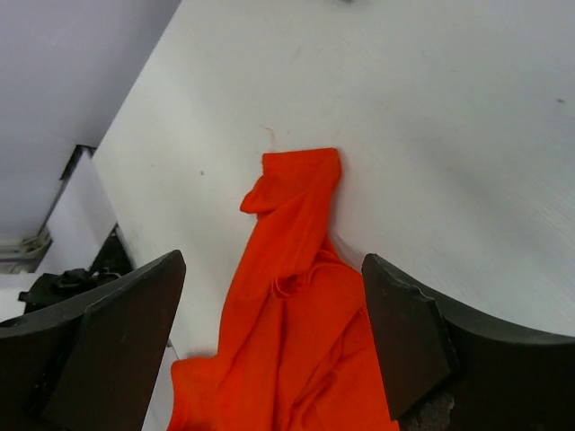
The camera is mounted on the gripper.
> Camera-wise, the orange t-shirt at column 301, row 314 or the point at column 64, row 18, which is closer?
The orange t-shirt at column 301, row 314 is the nearer one.
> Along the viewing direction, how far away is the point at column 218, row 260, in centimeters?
Estimated at 47.8 centimeters.
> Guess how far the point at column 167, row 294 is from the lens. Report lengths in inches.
The camera is 5.1 inches from the point at column 167, row 294.
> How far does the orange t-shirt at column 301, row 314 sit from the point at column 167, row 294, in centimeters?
The distance is about 26.4 centimeters.
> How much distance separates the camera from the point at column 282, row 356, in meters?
Looks like 0.385 meters.
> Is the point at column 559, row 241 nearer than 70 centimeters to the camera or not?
yes
